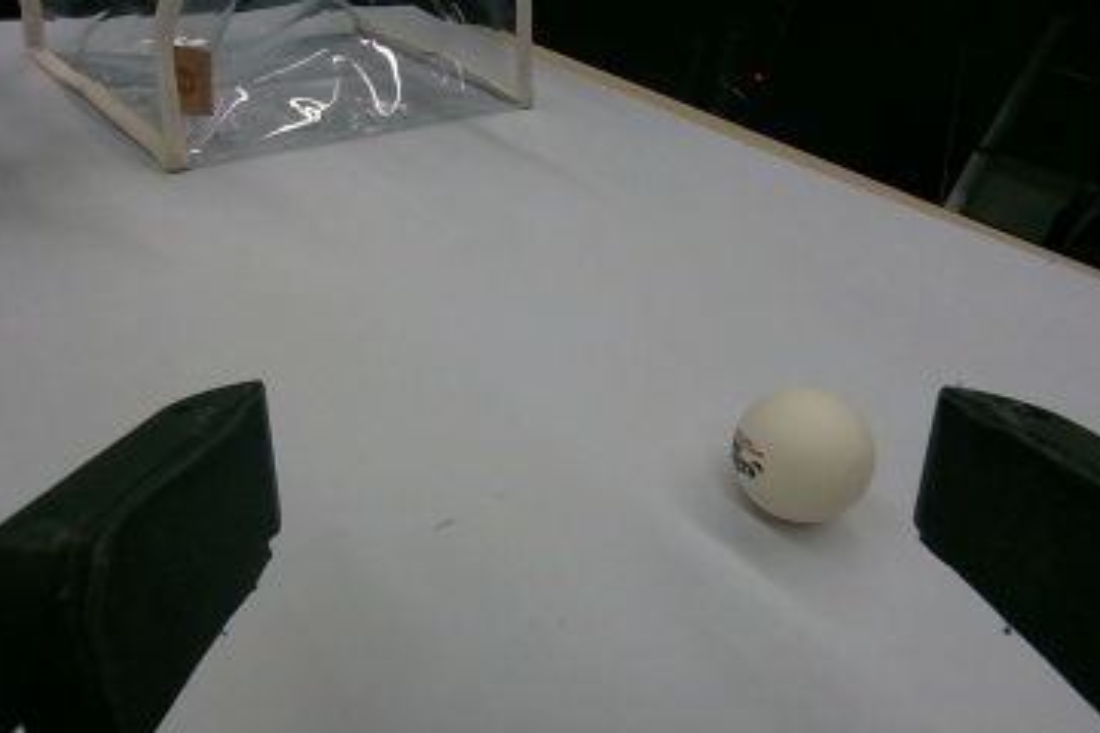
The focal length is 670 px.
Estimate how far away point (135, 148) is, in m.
0.344
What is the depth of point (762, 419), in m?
0.191
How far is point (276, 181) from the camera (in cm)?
33.5
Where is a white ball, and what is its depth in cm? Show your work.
Location: (805, 441)
Endpoints: (734, 455), (875, 455)
Span in the image = 875 - 734 = 141 px
Actual span ≈ 3.9 cm
Distance from the camera = focal length · actual span / span in the image = 670 · 3.9 / 141 = 18.5 cm
